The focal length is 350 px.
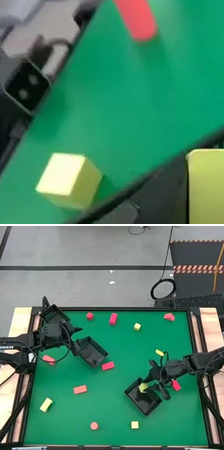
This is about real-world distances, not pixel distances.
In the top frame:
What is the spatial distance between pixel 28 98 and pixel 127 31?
0.13 meters

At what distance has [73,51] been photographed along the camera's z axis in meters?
0.43

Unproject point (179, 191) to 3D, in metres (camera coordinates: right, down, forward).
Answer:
(0.016, 0.018, 0.079)

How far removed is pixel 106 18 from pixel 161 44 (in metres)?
0.11

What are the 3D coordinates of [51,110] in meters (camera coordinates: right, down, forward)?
(-0.057, -0.002, 0.375)

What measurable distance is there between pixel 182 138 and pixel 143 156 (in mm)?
35

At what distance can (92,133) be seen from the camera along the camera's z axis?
1.070 feet

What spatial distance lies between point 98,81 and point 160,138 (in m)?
0.11

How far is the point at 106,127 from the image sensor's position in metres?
0.32

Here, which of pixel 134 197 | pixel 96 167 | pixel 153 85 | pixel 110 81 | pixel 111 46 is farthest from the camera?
pixel 111 46

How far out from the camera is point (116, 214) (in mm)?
70

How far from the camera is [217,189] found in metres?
0.09

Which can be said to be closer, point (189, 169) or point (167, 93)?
point (189, 169)

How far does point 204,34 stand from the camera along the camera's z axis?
1.116ft

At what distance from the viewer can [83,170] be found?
27.2 centimetres

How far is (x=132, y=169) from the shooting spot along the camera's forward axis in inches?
10.98

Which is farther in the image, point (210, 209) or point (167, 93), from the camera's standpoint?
point (167, 93)

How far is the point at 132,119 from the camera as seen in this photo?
0.31 metres

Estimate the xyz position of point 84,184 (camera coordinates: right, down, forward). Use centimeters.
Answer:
(-1.9, 5.5, 27.3)

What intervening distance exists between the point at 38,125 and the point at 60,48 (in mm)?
124

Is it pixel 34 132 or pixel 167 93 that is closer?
pixel 167 93

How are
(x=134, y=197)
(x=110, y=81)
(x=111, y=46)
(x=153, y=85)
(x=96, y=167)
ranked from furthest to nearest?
1. (x=111, y=46)
2. (x=110, y=81)
3. (x=153, y=85)
4. (x=96, y=167)
5. (x=134, y=197)

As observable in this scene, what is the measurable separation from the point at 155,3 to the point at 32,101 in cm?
18.0
